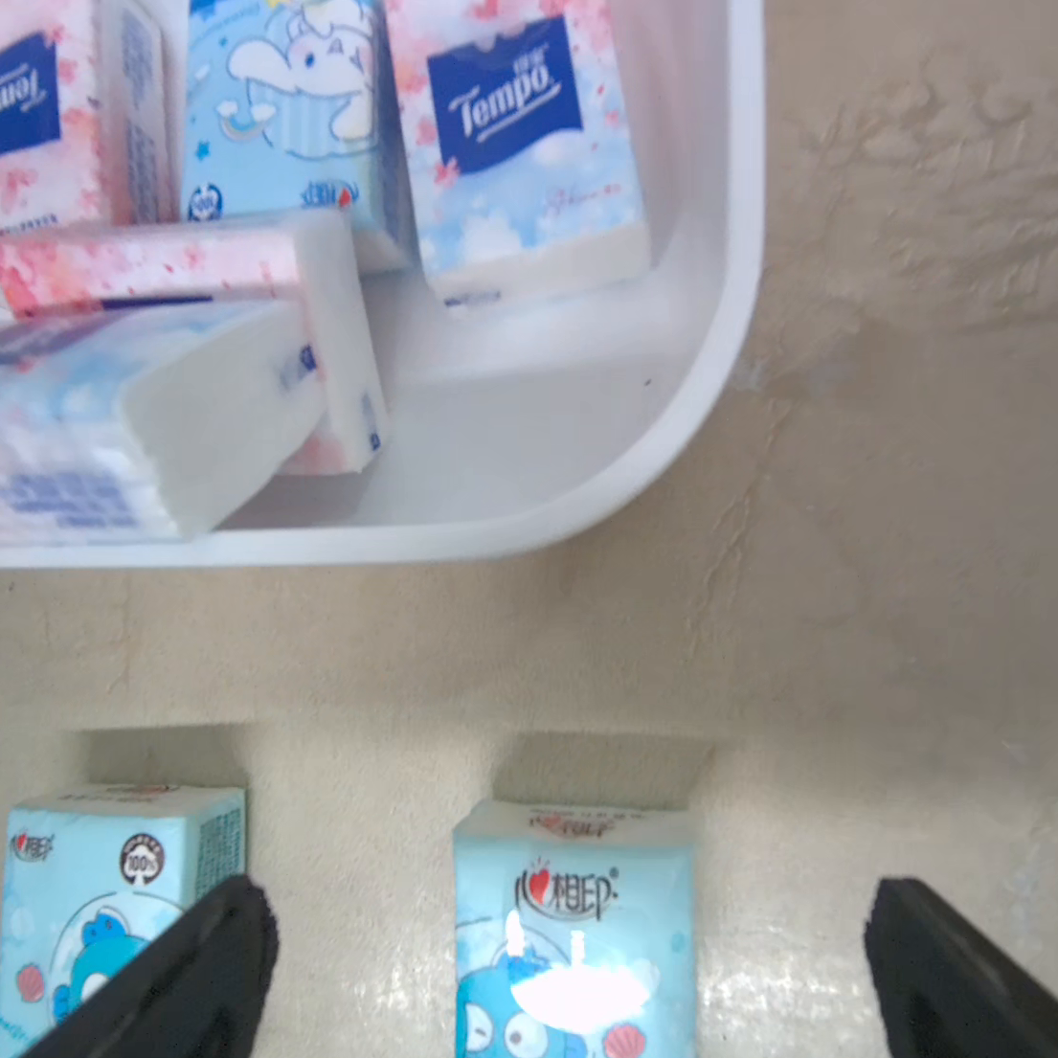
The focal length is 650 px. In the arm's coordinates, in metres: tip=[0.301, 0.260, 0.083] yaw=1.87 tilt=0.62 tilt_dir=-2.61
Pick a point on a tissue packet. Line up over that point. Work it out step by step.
Tissue packet: at (576, 884)
Where the gripper would land: (606, 835)
Offset right in the picture ≈ -0.006 m
Offset up in the picture ≈ -0.009 m
Picture right, in the arm's axes = (cos(yaw), sin(yaw)) = (cos(1.87), sin(1.87)) = (-0.295, 0.956)
Picture up, in the arm's axes = (-sin(yaw), cos(yaw)) = (-0.956, -0.295)
Move = offset right · picture right + offset up · picture up = -0.006 · (-0.295, 0.956) + (-0.009) · (-0.956, -0.295) = (0.010, -0.003) m
Target = tip + move = (0.301, 0.260) + (0.010, -0.003) = (0.311, 0.257) m
Length of the move = √(0.010² + (-0.003)²) = 0.010 m
Lined up already (within 0.02 m)? 0.010 < 0.02, so yes
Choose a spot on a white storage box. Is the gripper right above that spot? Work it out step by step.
White storage box: at (545, 401)
Where the gripper would land: (606, 835)
Offset right in the picture ≈ -0.018 m
Offset up in the picture ≈ 0.098 m
Picture right, in the arm's axes = (cos(yaw), sin(yaw)) = (cos(1.87), sin(1.87)) = (-0.295, 0.956)
Picture up, in the arm's axes = (-sin(yaw), cos(yaw)) = (-0.956, -0.295)
Move = offset right · picture right + offset up · picture up = -0.018 · (-0.295, 0.956) + 0.098 · (-0.956, -0.295) = (-0.088, -0.046) m
Target = tip + move = (0.301, 0.260) + (-0.088, -0.046) = (0.213, 0.214) m
Length of the move = √((-0.088)² + (-0.046)²) = 0.099 m
Lined up (within 0.02 m)? 0.099 ≥ 0.02, so no
